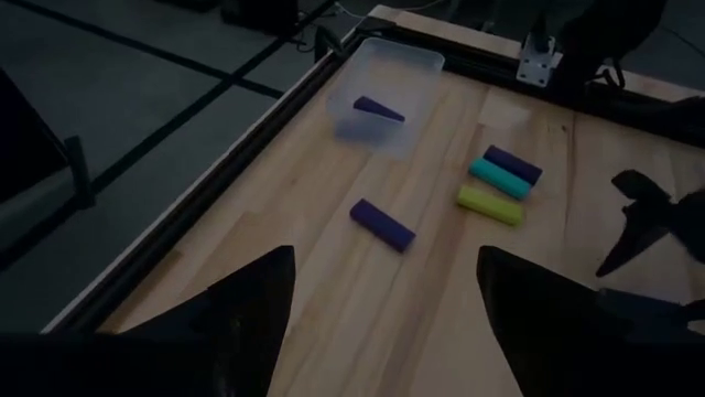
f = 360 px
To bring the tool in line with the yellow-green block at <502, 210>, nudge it right.
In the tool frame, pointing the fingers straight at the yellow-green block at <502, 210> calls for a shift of 164 millimetres to the right and 98 millimetres down.
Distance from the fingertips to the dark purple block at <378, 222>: 287 millimetres.
